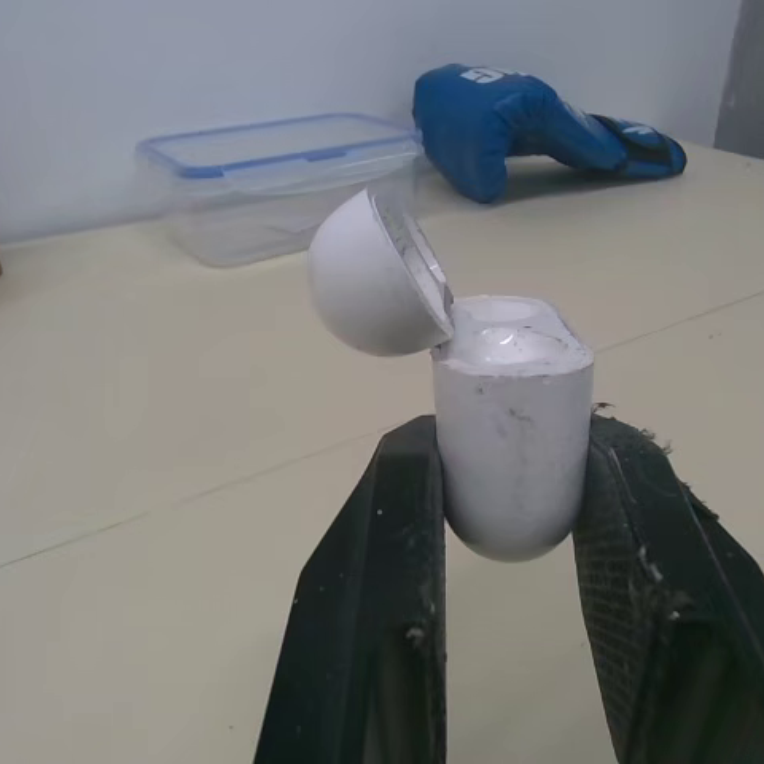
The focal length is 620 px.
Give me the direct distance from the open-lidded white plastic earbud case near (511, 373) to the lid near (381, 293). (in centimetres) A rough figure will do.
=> Close to 2 centimetres.
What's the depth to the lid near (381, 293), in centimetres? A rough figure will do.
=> Its depth is about 7 centimetres.
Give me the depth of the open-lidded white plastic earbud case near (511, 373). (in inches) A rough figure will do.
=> It's roughly 3 inches from the lens.
